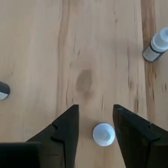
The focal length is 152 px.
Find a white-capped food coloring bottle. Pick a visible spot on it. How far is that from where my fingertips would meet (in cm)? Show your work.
Where the fingertips would meet: pixel (98, 110), depth ≈ 10.9 cm
White-capped food coloring bottle: pixel (103, 133), depth ≈ 12.9 cm
Ahead = object depth − fingertip depth = 12.9 − 10.9 = 2.0 cm
Right of the fingertips ≈ 0.6 cm
Down from the fingertips ≈ 2.3 cm
Total distance = √(ahead² + right² + down²) = √(2.0² + 0.6² + 2.3²) = 3.1 cm
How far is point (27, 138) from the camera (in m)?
0.153
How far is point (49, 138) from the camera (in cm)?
6.1
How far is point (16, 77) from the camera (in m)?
0.168
